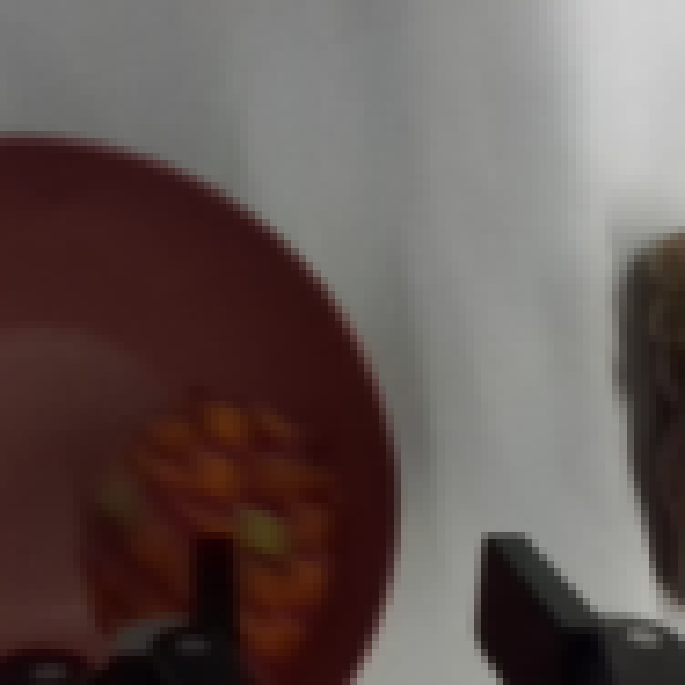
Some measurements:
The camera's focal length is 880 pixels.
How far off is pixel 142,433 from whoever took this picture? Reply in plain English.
Along the camera's viewing axis, pixel 142,433 is 25.0 centimetres out.
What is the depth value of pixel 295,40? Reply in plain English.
From where the picture was taken, pixel 295,40 is about 27.2 centimetres away.
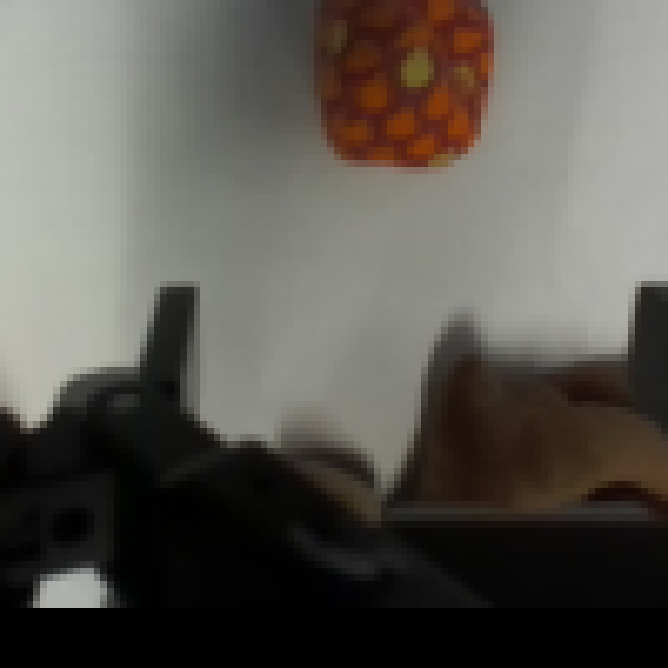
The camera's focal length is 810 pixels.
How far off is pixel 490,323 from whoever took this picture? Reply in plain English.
Along the camera's viewing axis, pixel 490,323 is 33.8 centimetres out.
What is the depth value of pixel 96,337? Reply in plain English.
From where the picture was taken, pixel 96,337 is about 31.9 centimetres away.
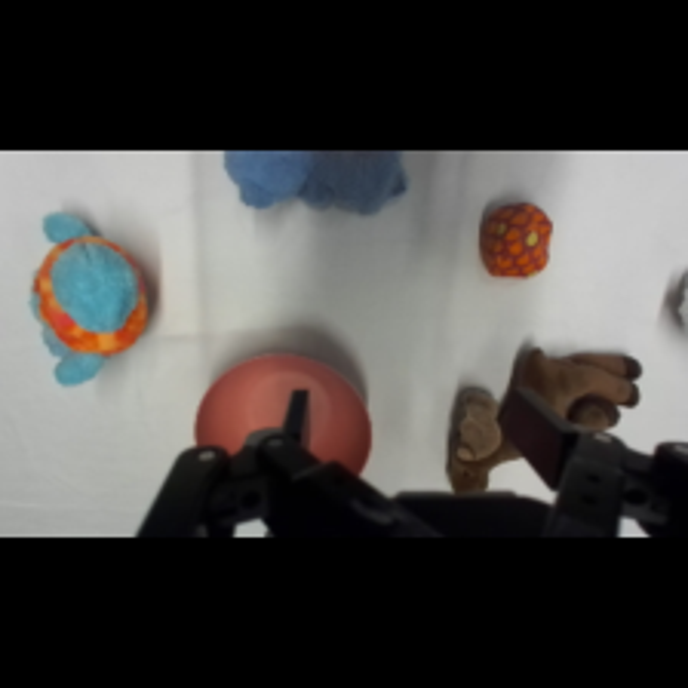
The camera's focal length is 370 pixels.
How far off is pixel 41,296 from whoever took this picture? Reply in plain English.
Along the camera's viewing axis, pixel 41,296 is 31.5 centimetres out.
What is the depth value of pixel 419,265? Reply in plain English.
From where the picture was taken, pixel 419,265 is about 38.0 centimetres away.
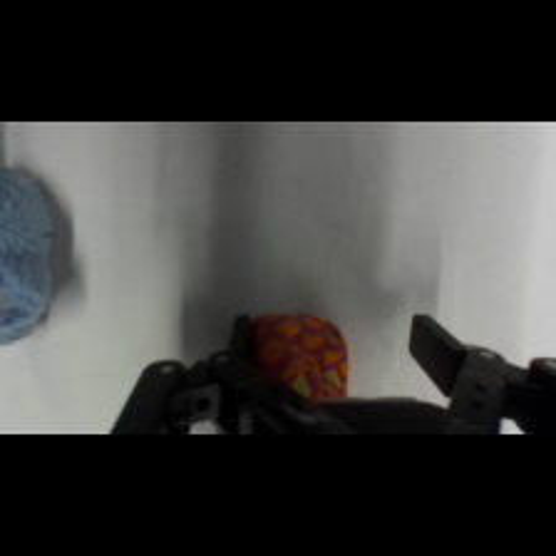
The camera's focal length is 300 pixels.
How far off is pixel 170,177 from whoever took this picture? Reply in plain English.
Along the camera's viewing axis, pixel 170,177 is 16.0 centimetres out.
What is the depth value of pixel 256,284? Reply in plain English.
From where the picture was taken, pixel 256,284 is about 17.1 centimetres away.
